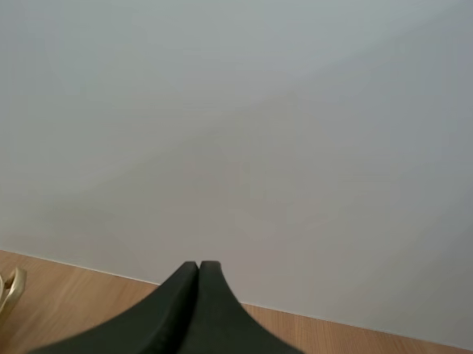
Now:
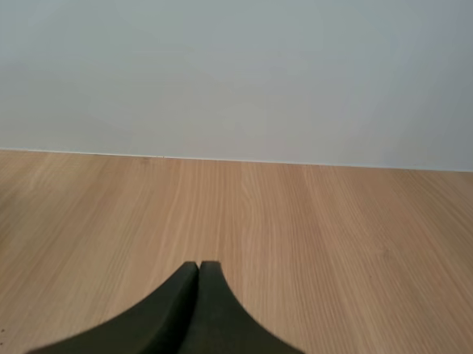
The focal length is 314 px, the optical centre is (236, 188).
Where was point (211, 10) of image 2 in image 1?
[235, 193]
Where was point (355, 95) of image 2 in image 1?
[347, 269]
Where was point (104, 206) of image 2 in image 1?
hidden
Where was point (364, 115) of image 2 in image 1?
[354, 285]
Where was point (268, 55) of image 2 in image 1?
[276, 230]
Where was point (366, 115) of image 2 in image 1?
[355, 285]
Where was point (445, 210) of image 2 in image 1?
out of view
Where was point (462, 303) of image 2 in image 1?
out of view
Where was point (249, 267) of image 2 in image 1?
out of view
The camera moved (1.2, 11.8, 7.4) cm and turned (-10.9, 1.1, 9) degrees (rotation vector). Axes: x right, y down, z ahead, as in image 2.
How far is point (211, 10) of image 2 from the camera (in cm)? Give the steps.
Match in image 1: (235, 193)
Lens distortion: small
Corrected for the turn = (235, 193) rotated by (10.9, -1.1, -9) degrees = (225, 134)
Shift in y = 134 - 10 = 124 px
Pixels from centre = 134 - 188 = -54 px
Depth = (focal length * move down - pixels from centre * move ahead) / shift = (314 * 11.8 - (-54) * 7.4) / 124 = (3705.2 - (-399.6)) / 124 = 4104.8 / 124 = 33.1 cm
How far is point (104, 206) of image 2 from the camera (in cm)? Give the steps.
Match in image 1: hidden, so can't triangulate
Depth: about 33.9 cm
